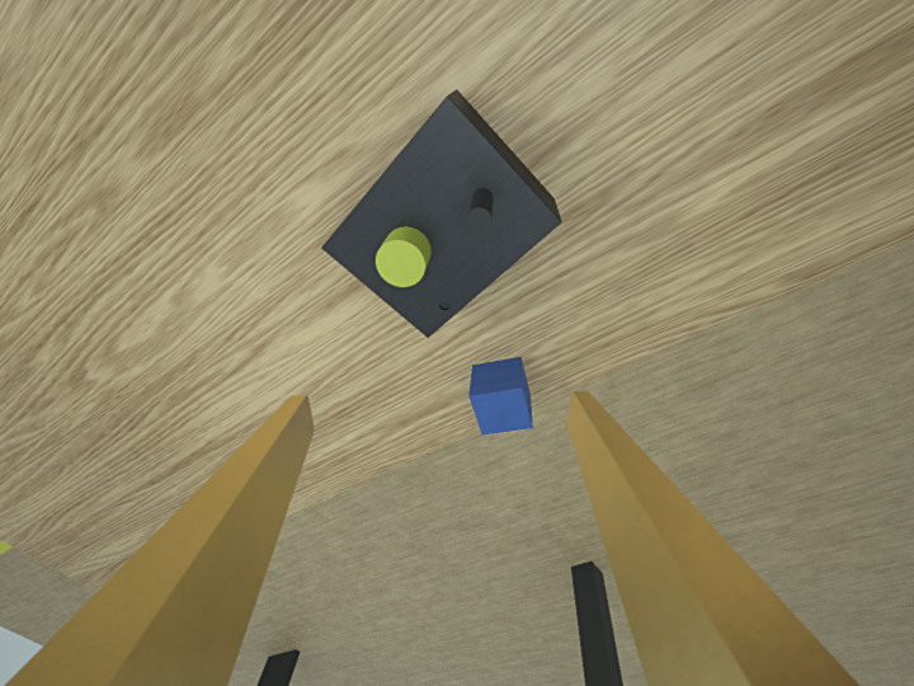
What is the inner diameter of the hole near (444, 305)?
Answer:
0.01 meters.
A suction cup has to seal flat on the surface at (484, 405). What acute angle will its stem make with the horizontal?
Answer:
90 degrees.
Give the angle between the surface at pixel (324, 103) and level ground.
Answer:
0 degrees.
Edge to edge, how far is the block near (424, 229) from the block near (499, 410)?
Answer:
0.08 meters.
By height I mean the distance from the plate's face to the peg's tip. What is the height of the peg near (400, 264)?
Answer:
0.03 meters.
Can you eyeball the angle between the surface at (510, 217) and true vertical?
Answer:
90 degrees.
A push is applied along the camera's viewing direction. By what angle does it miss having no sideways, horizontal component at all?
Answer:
34 degrees.
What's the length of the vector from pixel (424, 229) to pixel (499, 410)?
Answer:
0.20 meters.
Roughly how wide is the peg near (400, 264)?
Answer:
0.04 meters.
